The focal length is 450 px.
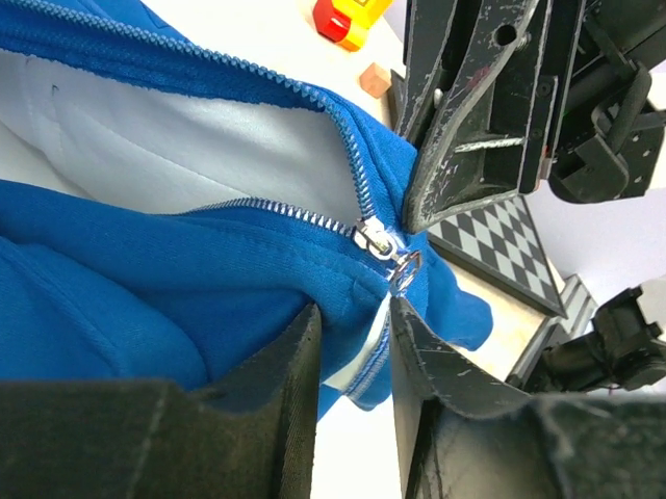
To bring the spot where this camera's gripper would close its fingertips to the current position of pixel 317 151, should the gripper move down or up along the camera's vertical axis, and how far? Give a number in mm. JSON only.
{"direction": "up", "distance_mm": 50}

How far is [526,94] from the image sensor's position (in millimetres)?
176

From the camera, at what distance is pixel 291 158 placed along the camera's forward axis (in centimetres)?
14.6

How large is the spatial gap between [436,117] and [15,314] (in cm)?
15.9

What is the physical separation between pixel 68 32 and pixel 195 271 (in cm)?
7.6

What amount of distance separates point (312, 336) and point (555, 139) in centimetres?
14.4

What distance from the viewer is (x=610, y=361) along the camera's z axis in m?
0.47

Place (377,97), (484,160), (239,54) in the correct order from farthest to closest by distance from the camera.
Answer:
1. (377,97)
2. (239,54)
3. (484,160)

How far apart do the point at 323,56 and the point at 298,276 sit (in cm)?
51.8

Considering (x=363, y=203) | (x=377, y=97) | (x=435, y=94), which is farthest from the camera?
(x=377, y=97)

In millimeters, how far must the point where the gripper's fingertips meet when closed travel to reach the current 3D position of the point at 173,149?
87

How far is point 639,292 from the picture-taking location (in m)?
0.45

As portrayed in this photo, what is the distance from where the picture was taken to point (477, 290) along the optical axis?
0.54 meters

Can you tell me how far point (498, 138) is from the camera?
181 millimetres

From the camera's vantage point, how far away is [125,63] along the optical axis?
5.08 inches

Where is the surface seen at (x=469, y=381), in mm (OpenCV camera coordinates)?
(26, 25, 83)

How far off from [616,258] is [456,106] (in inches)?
29.47

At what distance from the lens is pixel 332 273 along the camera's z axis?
14.4cm

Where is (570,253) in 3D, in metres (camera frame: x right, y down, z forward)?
(0.429, 0.007, 0.786)

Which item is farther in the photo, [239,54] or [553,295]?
[553,295]

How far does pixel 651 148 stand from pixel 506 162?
0.15 m

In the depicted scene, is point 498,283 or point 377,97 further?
point 377,97

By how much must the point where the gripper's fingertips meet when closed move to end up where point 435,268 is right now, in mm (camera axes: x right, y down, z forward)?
(90, -1, 276)

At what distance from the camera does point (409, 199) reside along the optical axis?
5.53 inches

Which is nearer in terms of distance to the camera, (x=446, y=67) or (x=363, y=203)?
(x=363, y=203)

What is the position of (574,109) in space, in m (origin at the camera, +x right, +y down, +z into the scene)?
(0.142, -0.082, 0.254)

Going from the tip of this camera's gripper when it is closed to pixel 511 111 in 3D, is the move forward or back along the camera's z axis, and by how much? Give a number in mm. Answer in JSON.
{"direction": "forward", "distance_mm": 32}
